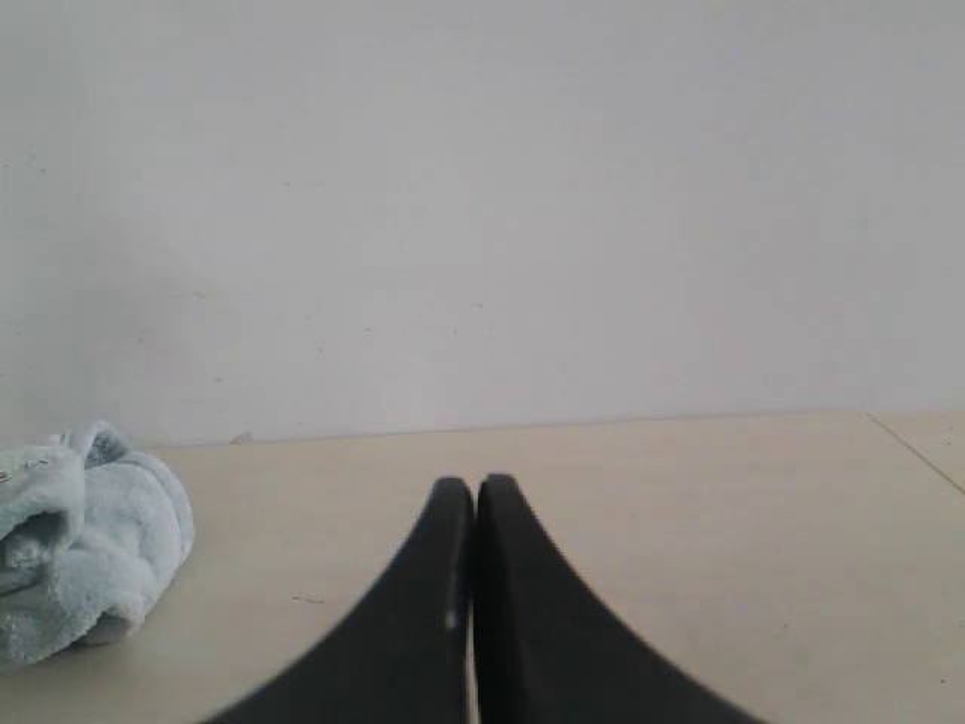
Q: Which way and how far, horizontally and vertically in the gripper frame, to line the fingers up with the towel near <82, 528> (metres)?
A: left 0.22 metres, down 0.18 metres
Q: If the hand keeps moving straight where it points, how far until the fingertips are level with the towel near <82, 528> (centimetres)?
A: 26 centimetres
